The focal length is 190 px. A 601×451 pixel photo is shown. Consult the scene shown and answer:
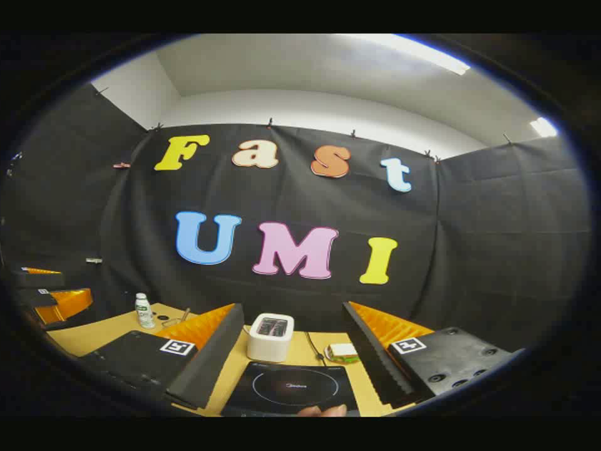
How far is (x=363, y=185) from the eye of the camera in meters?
0.854

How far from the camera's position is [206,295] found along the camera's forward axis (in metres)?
0.731

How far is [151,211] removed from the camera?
725mm

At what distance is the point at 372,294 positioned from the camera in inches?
31.34

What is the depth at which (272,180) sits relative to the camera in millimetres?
819

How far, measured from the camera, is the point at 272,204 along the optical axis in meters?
0.807

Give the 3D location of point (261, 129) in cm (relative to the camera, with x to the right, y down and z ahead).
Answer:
(-19.3, -56.9, 84.4)

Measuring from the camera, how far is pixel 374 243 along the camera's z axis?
0.823 metres

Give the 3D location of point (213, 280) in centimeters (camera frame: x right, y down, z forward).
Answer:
(-38.7, 27.0, 74.3)

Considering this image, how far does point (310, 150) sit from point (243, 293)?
810 millimetres

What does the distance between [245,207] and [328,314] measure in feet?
2.175

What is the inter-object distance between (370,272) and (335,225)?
0.297m

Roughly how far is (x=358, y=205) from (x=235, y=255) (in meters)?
0.599

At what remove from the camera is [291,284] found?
77.4cm

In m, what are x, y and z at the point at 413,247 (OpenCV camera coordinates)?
(0.581, 0.111, 0.832)

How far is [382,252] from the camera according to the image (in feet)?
2.697

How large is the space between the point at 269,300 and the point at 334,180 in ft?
2.210

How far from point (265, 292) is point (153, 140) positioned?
1.095 metres
